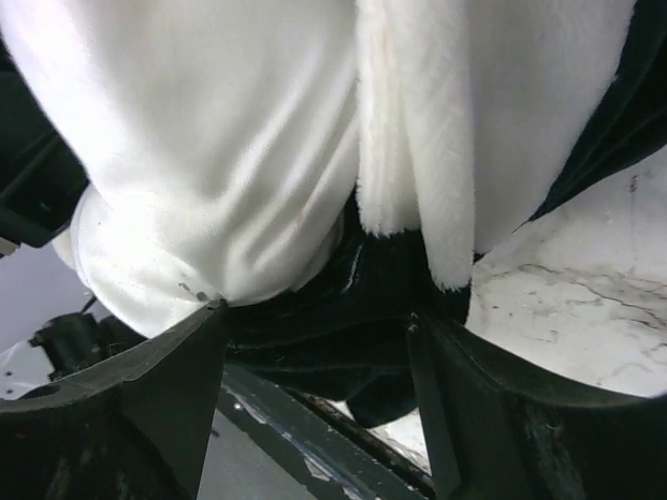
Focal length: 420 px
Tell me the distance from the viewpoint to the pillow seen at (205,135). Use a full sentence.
The z-distance from the camera to the pillow seen at (205,135) is 104 millimeters.
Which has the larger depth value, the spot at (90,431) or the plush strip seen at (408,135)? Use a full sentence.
Between the plush strip seen at (408,135) and the spot at (90,431), the one that lies farther from the camera is the plush strip seen at (408,135).
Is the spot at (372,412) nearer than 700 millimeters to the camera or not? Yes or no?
yes
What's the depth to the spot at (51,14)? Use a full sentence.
From the lens, the spot at (51,14) is about 88 millimeters away.
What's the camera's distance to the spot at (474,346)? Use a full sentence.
From where the picture was taken, the spot at (474,346) is about 97 millimeters away.
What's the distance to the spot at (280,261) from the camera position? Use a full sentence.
The depth at the spot at (280,261) is 121 millimeters.
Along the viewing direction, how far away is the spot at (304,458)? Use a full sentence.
The camera sees the spot at (304,458) at a depth of 440 millimeters.
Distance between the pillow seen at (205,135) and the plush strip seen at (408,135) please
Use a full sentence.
The estimated distance from the plush strip seen at (408,135) to the pillow seen at (205,135) is 49 millimeters.
